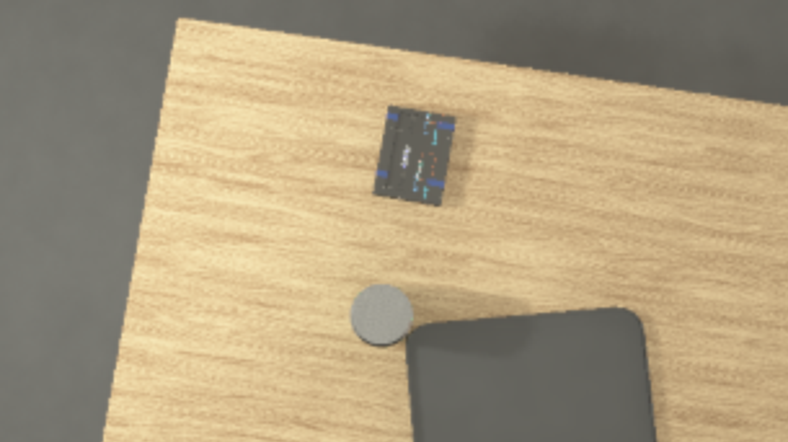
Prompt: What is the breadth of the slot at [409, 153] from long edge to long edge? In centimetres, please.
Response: ~4.6 centimeters.

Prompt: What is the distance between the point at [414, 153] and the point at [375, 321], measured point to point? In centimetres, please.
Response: ~23.8 centimeters.

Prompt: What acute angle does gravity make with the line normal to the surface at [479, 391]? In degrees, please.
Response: ~0°.

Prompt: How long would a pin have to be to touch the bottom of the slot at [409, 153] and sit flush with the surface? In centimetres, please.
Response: ~0.3 centimeters.

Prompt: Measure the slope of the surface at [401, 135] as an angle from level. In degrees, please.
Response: ~6°.

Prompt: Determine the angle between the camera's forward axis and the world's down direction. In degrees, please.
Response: ~5°.

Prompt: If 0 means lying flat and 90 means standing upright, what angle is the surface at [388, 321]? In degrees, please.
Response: ~0°.

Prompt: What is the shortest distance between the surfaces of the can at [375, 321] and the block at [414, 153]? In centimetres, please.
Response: ~11.3 centimeters.

